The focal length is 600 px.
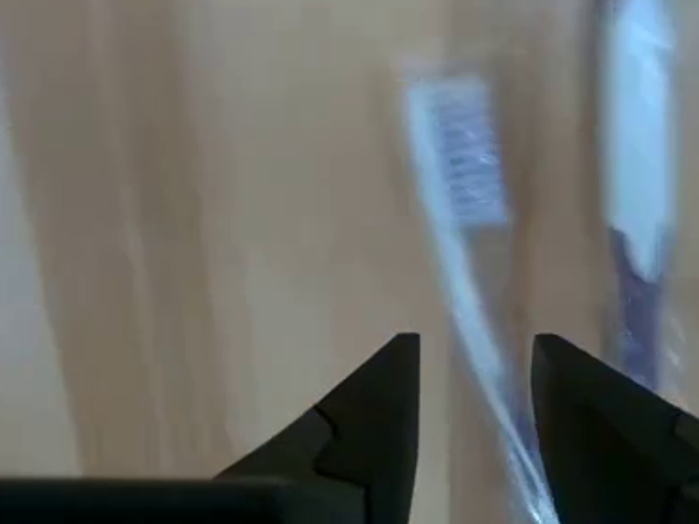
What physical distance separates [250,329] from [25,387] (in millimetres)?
53

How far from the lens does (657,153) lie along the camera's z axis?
122mm

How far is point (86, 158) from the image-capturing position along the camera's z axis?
0.427ft

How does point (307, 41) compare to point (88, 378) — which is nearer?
point (307, 41)

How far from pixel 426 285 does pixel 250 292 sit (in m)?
0.040

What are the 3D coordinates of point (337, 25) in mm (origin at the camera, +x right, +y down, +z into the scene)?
(-2, -48, 122)

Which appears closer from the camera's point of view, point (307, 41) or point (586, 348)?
point (307, 41)

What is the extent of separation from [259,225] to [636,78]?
0.085 meters

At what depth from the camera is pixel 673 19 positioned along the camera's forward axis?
120mm

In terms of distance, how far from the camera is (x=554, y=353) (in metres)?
0.092

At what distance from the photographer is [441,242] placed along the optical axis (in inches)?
5.31

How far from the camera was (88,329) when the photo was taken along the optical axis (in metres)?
0.142

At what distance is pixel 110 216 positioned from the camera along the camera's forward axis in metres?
0.134

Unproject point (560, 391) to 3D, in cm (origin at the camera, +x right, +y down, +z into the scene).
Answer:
(3.1, 1.9, 8.4)

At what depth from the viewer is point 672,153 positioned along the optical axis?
12.9 centimetres

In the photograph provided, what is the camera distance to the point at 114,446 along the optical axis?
0.151 meters

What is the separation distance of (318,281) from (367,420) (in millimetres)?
69

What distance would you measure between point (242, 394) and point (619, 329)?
3.60 inches

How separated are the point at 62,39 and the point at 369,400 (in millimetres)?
96

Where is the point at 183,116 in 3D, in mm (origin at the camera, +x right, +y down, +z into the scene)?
(-33, -30, 127)
